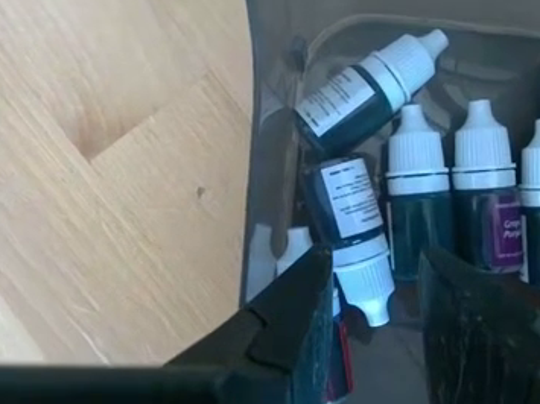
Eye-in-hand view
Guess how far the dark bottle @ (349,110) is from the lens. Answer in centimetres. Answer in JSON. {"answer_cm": 13.4}
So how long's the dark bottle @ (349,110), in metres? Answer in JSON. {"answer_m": 0.052}
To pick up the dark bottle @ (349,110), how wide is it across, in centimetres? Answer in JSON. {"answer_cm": 1.7}
